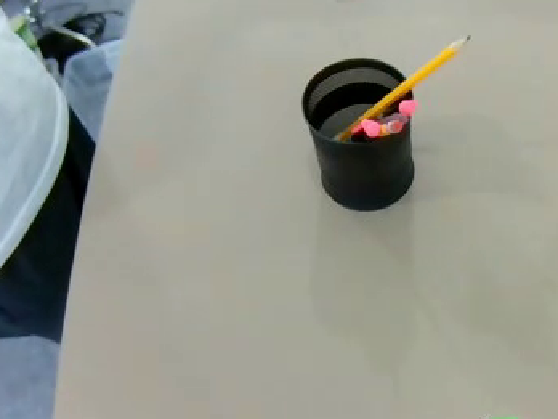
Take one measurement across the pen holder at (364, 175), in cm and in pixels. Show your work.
Actual size ≈ 12.5 cm
Edge pixels: (347, 60), (373, 208)
Apparent size = √((373 − 347)² + (208 − 60)²) = 150 px
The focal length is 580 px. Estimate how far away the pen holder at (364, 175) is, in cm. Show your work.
Depth = focal length × actual size / apparent size = 580 × 12.5 / 150 = 48.3 cm
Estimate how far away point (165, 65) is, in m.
0.598
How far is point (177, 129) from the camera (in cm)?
56.0
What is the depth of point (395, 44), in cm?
55.7
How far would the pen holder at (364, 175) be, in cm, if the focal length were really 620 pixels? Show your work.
Depth = focal length × actual size / apparent size = 620 × 12.5 / 150 = 51.7 cm
